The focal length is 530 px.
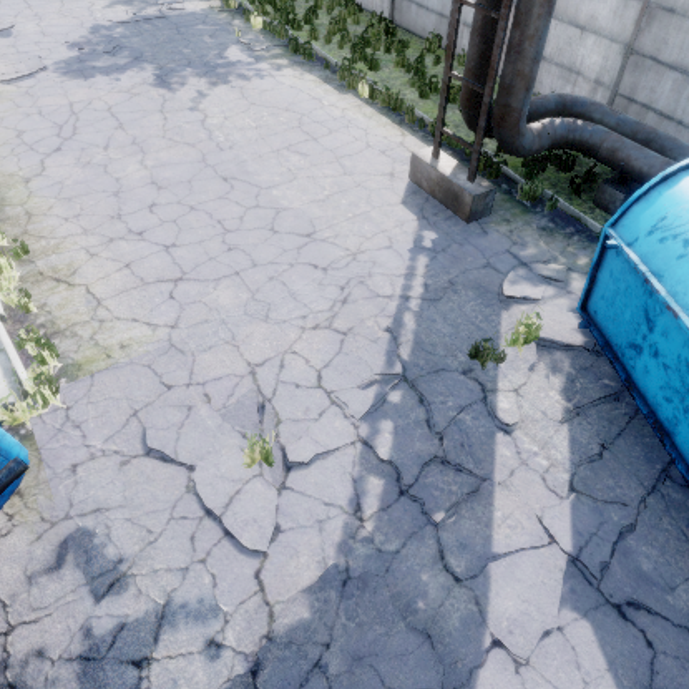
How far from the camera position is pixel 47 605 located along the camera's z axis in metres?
5.19

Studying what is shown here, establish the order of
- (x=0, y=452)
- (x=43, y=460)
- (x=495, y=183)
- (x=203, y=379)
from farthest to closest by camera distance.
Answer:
(x=495, y=183)
(x=203, y=379)
(x=43, y=460)
(x=0, y=452)

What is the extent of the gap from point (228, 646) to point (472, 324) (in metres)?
4.80

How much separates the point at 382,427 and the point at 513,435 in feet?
5.20

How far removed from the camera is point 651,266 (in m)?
5.32

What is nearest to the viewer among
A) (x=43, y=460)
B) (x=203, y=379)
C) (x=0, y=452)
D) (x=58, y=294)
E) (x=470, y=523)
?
(x=0, y=452)

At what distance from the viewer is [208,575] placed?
210 inches

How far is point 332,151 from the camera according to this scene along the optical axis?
1091 centimetres

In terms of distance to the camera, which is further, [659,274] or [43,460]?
[43,460]

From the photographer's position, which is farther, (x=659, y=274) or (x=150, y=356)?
(x=150, y=356)

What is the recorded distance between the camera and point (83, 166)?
10222 mm

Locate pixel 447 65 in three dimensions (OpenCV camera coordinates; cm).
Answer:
(173, -468, 842)

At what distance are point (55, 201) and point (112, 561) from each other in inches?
261

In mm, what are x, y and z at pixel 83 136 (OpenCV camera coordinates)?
(-5239, -4253, 10999)

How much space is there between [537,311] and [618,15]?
795cm

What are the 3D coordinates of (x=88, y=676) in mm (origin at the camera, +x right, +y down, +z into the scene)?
(-2072, 2705, 4821)

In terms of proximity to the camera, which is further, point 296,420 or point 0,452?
point 296,420

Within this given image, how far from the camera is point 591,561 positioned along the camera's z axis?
17.3 feet

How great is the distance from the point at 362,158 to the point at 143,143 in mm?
4440

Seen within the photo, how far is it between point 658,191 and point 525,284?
110 inches

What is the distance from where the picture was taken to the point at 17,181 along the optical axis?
982 centimetres

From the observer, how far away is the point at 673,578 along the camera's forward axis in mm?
5225

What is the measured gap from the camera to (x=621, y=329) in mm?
6057
